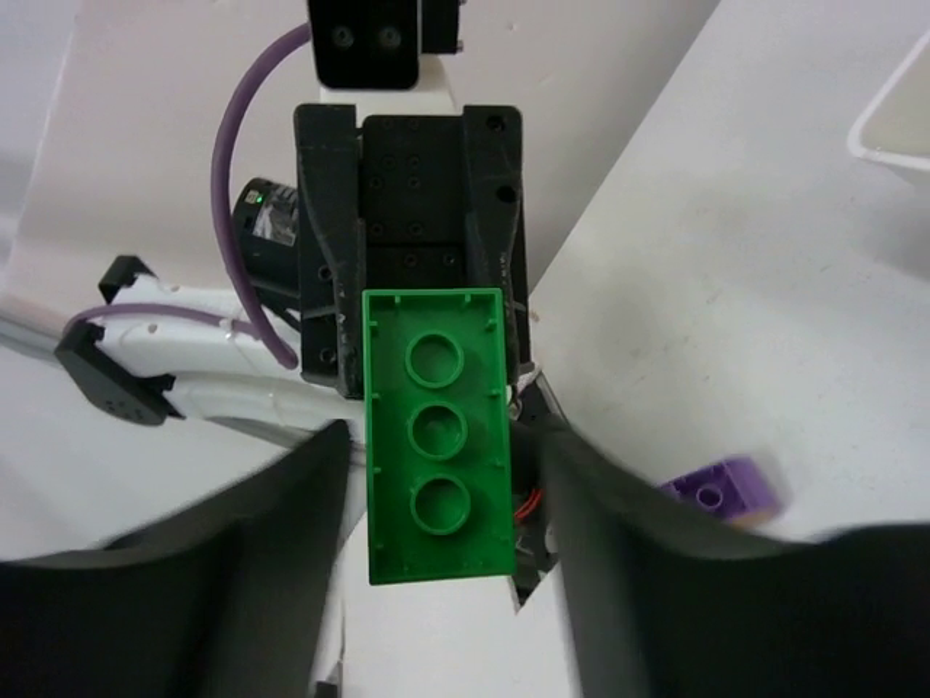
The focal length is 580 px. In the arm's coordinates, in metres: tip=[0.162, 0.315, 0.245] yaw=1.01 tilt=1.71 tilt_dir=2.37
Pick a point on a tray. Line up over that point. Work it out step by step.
Tray: at (901, 124)
Spot straight below the gripper: right of the picture
Gap right in the picture: about 0.138 m, ignoring height (the point only appears left of the landing spot because of the viewpoint)
Gap up in the picture: about 0.142 m
Picture right, in the arm's axes = (cos(yaw), sin(yaw)) = (cos(1.01), sin(1.01)) = (0.532, 0.847)
Picture up, in the arm's axes = (-sin(yaw), cos(yaw)) = (-0.847, 0.532)
Move = gap right * picture right + gap up * picture up = 0.138 * (0.532, 0.847) + 0.142 * (-0.847, 0.532) = (-0.047, 0.192) m
Goal = tip + move = (0.162, 0.315) + (-0.047, 0.192) = (0.115, 0.507) m
Length of the move = sqrt((-0.047)^2 + 0.192^2) = 0.198 m
Lined up before the move (within 0.02 m)? 0.198 >= 0.02, so no
